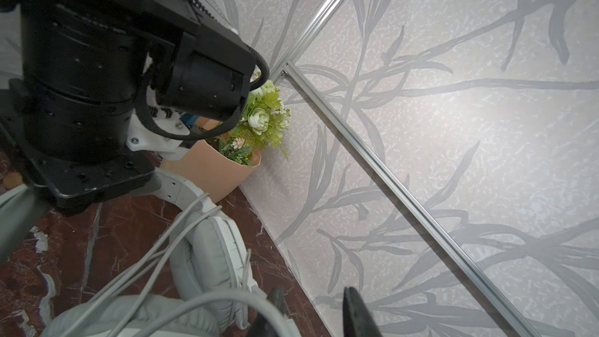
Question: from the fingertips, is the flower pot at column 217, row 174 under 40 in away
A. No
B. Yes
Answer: B

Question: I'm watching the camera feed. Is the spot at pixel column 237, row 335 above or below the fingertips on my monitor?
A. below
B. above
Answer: A

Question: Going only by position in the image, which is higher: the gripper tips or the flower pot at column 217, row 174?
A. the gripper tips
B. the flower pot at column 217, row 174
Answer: B

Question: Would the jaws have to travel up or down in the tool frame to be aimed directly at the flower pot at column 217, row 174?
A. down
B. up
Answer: A

